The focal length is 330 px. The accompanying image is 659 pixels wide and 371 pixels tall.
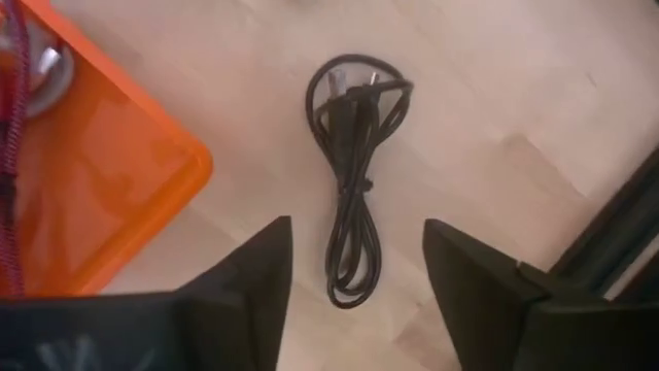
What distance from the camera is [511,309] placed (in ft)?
0.205

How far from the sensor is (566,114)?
19.4 cm

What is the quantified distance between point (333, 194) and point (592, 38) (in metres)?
0.172

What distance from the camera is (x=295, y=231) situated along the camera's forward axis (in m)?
0.180

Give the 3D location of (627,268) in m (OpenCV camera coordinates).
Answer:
(0.183, 0.051, 0.203)

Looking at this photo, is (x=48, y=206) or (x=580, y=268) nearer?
(x=48, y=206)

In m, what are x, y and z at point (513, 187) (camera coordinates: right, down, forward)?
(0.109, 0.001, 0.197)

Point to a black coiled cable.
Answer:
(353,176)

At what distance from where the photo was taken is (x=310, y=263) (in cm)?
18.5

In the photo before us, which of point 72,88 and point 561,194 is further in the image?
point 561,194

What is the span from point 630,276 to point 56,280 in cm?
31.7

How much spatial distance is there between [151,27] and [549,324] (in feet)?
0.597

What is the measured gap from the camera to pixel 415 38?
173mm

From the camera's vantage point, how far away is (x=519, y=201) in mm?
199

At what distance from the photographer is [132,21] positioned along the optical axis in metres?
0.152

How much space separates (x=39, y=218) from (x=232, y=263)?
0.137 metres

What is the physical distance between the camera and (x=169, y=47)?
15.6 centimetres

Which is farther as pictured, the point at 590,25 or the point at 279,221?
the point at 590,25
